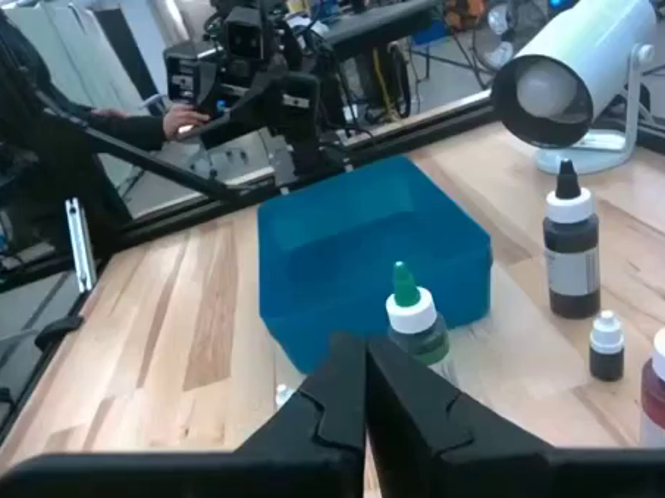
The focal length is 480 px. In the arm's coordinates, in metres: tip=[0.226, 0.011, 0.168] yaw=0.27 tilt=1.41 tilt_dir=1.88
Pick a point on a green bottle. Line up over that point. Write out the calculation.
Green bottle: pixel (410, 326)
Where the gripper would land: below the image
Offset right in the image ≈ 0.017 m
Offset up in the image ≈ 0.131 m
Image right, in the arm's axes = (cos(yaw), sin(yaw)) = (cos(0.27), sin(0.27)) = (0.964, 0.267)
Image up, in the arm's axes = (-sin(yaw), cos(yaw)) = (-0.267, 0.964)
Move = offset right × image right + offset up × image up = 0.017 × (0.964, 0.267) + 0.131 × (-0.267, 0.964) = (-0.019, 0.131) m
New position = tip + move = (0.226, 0.011) + (-0.019, 0.131) = (0.207, 0.142) m
Distance to move = √((-0.019)² + 0.131²) = 0.132 m
Lined up before moving (within 0.02 m)? 0.132 ≥ 0.02, so no
